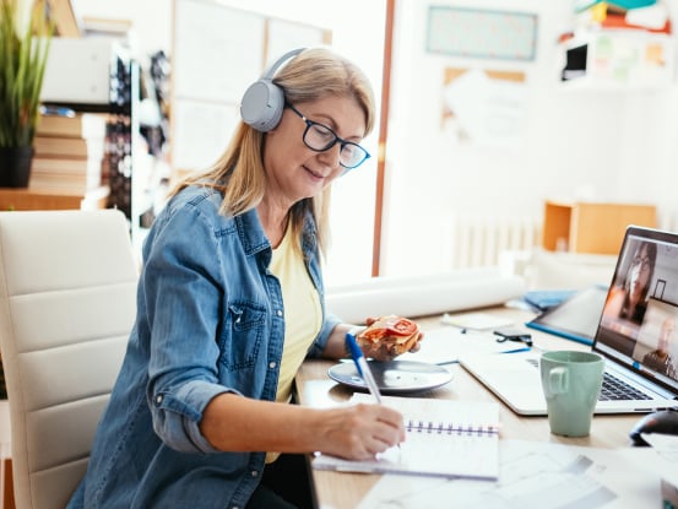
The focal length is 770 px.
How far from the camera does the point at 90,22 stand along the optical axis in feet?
13.8

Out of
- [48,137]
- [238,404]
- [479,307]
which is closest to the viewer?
[238,404]

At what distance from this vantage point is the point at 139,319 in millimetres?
1118

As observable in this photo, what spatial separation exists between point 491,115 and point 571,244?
89cm

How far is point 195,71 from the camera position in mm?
3692

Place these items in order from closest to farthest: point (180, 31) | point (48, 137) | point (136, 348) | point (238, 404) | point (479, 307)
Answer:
point (238, 404) → point (136, 348) → point (479, 307) → point (48, 137) → point (180, 31)

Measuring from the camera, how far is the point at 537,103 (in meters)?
4.21

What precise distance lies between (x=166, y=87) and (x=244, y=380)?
9.62ft

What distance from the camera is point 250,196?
1.19 m

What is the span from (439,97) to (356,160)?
3015 millimetres

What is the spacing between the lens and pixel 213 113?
3.78 m

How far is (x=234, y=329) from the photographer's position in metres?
1.12

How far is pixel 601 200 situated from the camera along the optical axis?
3829 millimetres

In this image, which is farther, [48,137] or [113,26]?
[113,26]

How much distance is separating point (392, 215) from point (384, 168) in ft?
1.01

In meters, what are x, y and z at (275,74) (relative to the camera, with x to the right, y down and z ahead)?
(-0.10, -0.29, 1.21)

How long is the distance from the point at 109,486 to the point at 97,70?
172 cm

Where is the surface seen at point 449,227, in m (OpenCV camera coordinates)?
(0.60, -0.15, 4.18)

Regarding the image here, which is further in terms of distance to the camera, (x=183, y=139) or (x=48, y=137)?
(x=183, y=139)

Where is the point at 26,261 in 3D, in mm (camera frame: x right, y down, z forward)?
(-519, 12, 1259)

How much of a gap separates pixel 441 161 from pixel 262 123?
312 cm

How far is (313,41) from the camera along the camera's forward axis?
4.05 metres

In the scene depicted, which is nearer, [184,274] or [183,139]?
[184,274]
